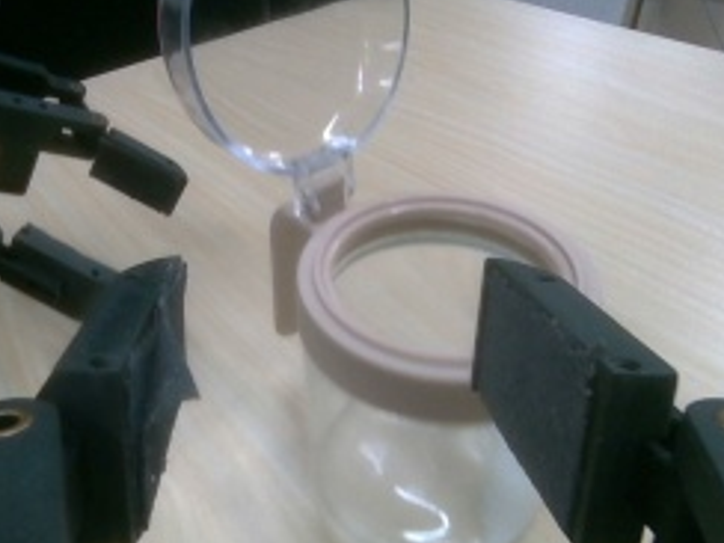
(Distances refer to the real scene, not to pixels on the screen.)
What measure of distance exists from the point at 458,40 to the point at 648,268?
30.7 cm

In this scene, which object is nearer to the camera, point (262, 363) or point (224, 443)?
point (224, 443)

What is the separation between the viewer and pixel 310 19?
0.669 feet

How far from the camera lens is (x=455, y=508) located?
0.623 feet

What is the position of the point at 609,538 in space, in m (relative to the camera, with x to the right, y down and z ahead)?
(0.029, 0.031, 0.081)

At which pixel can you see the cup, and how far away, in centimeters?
(416, 485), 18.3 centimeters

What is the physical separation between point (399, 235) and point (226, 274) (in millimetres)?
145

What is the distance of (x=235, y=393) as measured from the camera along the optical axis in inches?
10.39

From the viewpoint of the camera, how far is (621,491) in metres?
0.079

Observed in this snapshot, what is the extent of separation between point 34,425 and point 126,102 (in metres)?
0.464

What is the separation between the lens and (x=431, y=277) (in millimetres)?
197

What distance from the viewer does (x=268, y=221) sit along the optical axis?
1.174ft

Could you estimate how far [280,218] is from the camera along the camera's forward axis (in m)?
0.218

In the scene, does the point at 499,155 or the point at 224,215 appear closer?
the point at 224,215

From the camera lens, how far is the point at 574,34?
0.562 m

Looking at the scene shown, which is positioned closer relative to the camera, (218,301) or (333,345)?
(333,345)

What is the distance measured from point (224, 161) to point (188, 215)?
0.061 metres

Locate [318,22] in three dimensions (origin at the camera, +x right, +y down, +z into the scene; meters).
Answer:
(-0.014, -0.080, 0.205)
